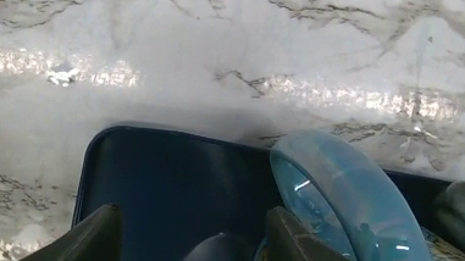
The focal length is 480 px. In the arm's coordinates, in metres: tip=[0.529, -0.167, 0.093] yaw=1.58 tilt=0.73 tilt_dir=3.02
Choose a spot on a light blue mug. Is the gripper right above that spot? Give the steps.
Light blue mug: pixel (344, 215)
Where the gripper would land: (181, 178)
Offset right in the image ≈ 0.039 m
Offset up in the image ≈ 0.007 m, after correcting for the viewing angle (in raw pixels, the point is below the landing spot)
Image right, in the arm's axes = (cos(yaw), sin(yaw)) = (cos(1.58), sin(1.58)) = (-0.009, 1.000)
Image up, in the arm's axes = (-sin(yaw), cos(yaw)) = (-1.000, -0.009)
Move = offset right · image right + offset up · image up = 0.039 · (-0.009, 1.000) + 0.007 · (-1.000, -0.009) = (-0.007, 0.039) m
Goal = tip + move = (0.529, -0.167) + (-0.007, 0.039) = (0.522, -0.128) m
Distance to move = √((-0.007)² + 0.039²) = 0.040 m
Lined up (within 0.02 m)? 0.040 ≥ 0.02, so no
